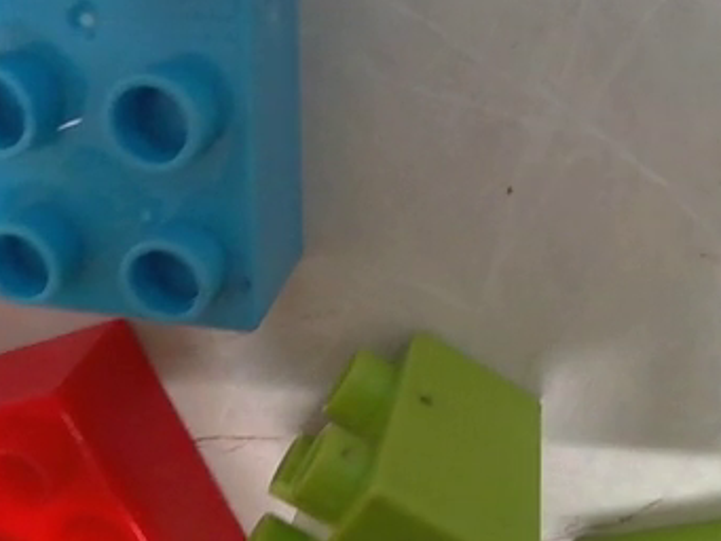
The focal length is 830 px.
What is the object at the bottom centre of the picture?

a lime-green toy brick

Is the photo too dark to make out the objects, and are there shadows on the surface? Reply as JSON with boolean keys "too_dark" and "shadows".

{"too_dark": false, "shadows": true}

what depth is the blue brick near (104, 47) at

7.8 centimetres.

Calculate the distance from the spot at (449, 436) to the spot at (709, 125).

4.4 centimetres.

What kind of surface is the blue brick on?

a pale, scratched surface

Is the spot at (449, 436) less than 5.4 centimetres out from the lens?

No.

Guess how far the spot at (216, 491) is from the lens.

12.2 centimetres.

